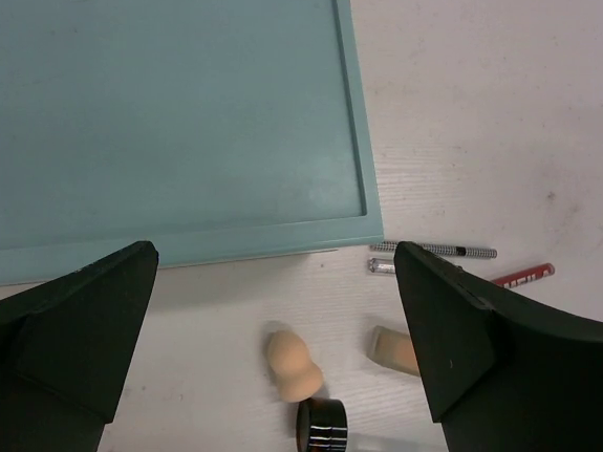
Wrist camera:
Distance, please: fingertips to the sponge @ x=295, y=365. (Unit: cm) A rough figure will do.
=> 22 cm.
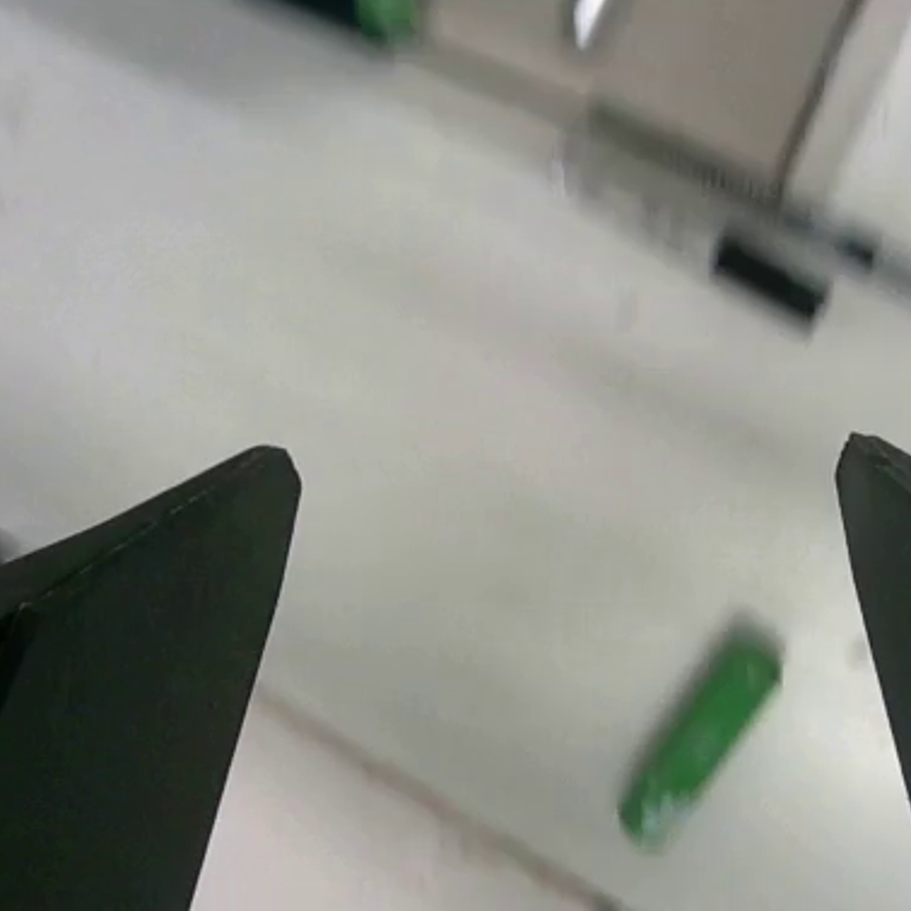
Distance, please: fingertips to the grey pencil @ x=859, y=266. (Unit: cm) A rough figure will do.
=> 14 cm.
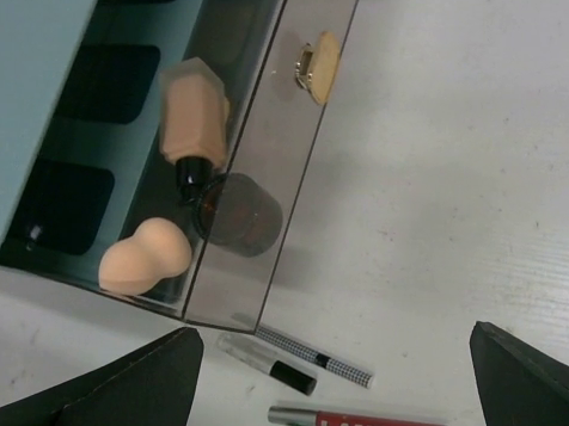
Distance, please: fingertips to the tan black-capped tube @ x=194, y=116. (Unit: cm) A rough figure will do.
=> 22 cm.
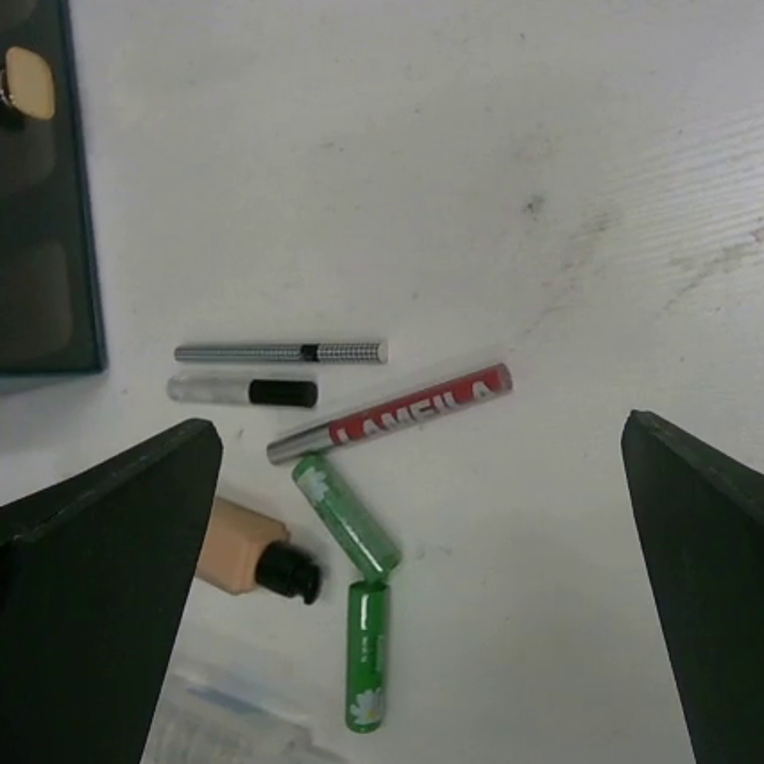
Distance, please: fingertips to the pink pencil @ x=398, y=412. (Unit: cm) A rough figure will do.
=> 18 cm.
